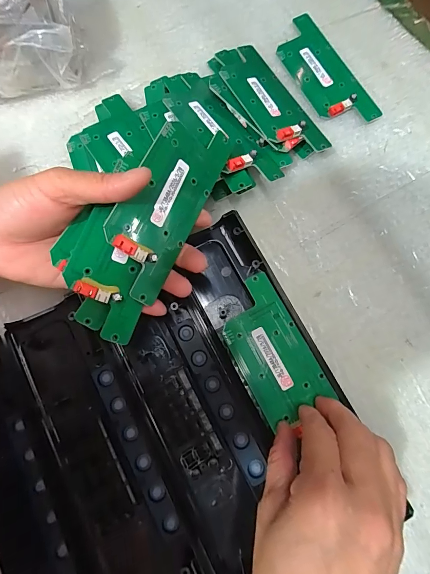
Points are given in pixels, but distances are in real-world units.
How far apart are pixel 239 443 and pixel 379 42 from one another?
0.405 meters

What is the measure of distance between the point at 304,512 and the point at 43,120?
36.2 centimetres

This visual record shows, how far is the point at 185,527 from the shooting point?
24.4 centimetres

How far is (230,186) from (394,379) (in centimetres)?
20.1

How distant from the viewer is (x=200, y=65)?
31.1cm

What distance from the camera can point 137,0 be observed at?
32.4 centimetres

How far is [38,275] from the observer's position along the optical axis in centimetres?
21.7

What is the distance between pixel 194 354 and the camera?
262 millimetres

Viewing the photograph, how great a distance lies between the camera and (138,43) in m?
0.317

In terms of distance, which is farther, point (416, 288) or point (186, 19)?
point (186, 19)

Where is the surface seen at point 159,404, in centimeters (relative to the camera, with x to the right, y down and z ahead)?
(-4.2, 8.8, 25.7)

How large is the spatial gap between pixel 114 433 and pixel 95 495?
0.132 ft

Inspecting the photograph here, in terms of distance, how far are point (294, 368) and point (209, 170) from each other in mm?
162

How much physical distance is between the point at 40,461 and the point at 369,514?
0.720 ft

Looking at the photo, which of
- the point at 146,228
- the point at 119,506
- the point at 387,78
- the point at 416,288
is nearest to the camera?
the point at 146,228

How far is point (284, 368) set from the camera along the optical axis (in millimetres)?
254

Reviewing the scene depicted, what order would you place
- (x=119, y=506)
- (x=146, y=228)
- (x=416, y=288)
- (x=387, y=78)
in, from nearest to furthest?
(x=146, y=228) → (x=119, y=506) → (x=416, y=288) → (x=387, y=78)

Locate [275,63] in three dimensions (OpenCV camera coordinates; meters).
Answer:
(0.061, -0.226, 0.314)

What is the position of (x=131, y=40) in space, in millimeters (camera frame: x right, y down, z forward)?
(-85, -253, 318)

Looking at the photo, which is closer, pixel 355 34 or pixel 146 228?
pixel 146 228

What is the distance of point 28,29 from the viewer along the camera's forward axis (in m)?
0.254

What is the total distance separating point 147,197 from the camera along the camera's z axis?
0.208 meters

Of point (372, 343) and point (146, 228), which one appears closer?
point (146, 228)
